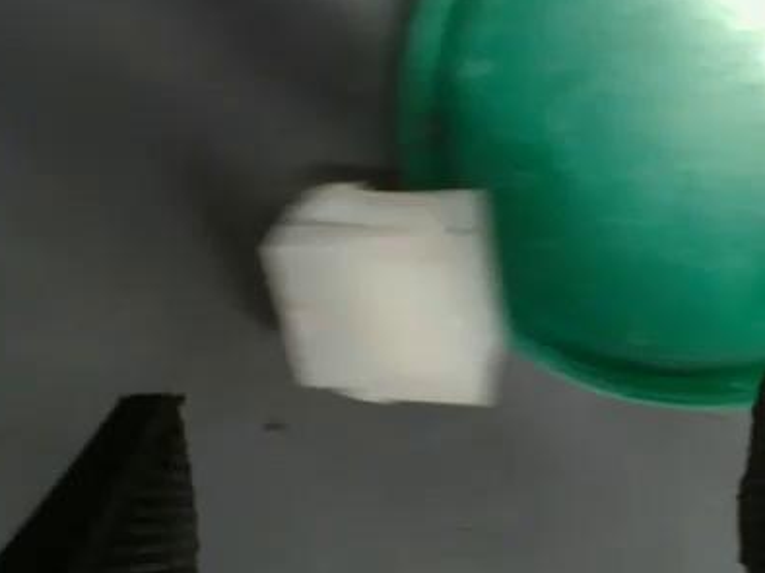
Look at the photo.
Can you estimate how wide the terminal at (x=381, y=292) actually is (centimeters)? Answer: 3.0 cm, roughly.
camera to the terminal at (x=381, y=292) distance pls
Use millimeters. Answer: Maybe 143 mm.
